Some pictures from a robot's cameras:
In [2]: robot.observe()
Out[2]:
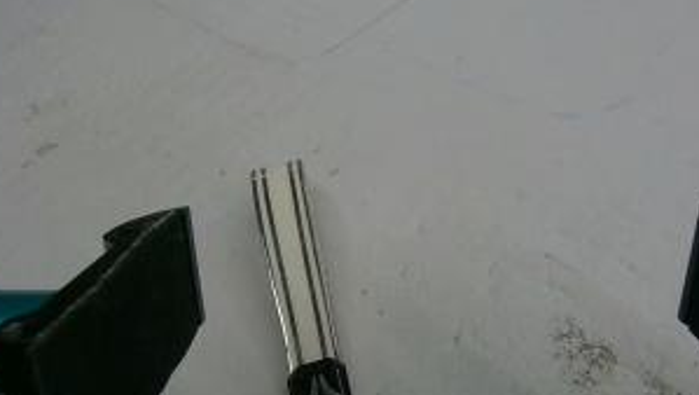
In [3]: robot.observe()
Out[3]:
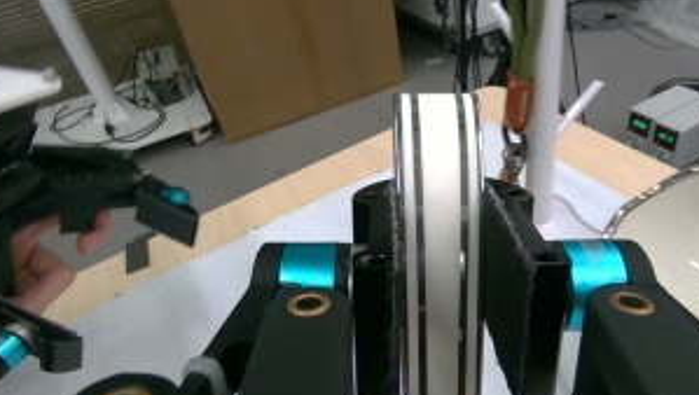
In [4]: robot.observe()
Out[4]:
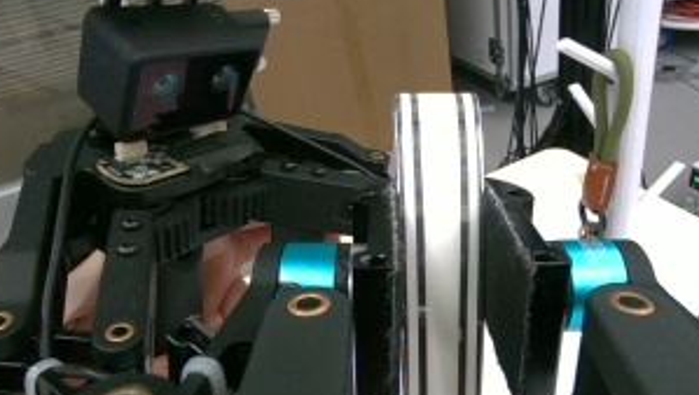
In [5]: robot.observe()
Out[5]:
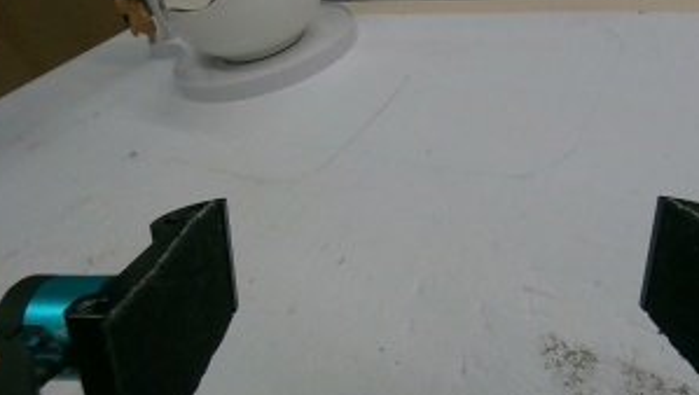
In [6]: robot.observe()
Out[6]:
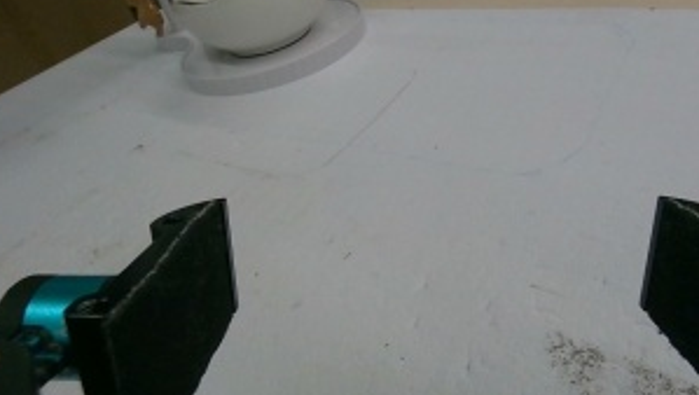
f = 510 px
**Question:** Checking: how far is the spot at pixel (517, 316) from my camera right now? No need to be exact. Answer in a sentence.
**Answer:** The range from the camera to the spot at pixel (517, 316) is 184 millimeters.

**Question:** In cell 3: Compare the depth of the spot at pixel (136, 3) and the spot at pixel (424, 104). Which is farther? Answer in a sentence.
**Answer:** Between the spot at pixel (136, 3) and the spot at pixel (424, 104), the more distant from the lens is the spot at pixel (136, 3).

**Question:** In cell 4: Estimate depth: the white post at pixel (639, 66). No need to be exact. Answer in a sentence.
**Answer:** The scene depth at the white post at pixel (639, 66) is 267 millimeters.

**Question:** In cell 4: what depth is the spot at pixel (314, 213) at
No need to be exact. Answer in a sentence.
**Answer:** Relative to the camera, the spot at pixel (314, 213) sits at a depth of 178 millimeters.

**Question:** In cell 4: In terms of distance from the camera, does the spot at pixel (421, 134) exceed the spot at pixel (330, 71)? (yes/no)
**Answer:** No.

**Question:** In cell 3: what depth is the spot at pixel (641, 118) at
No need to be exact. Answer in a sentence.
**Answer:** Judging by eye, the spot at pixel (641, 118) is 1333 millimeters from the camera.

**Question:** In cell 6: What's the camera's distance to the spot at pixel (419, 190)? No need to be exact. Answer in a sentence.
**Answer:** Along the camera's viewing axis, the spot at pixel (419, 190) is 256 millimeters out.

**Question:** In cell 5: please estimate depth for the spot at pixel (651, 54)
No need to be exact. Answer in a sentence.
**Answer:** Judging by eye, the spot at pixel (651, 54) is 298 millimeters from the camera.

